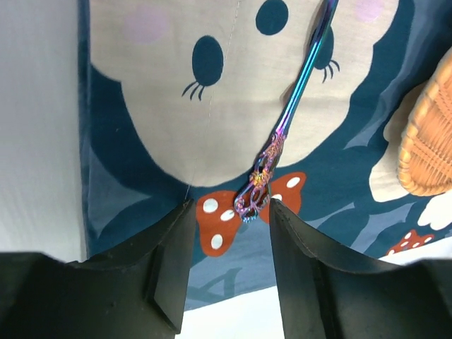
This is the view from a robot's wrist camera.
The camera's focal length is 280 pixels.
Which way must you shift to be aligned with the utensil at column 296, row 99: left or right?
Easy: right.
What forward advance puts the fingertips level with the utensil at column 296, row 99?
About 3.1 cm along the axis.
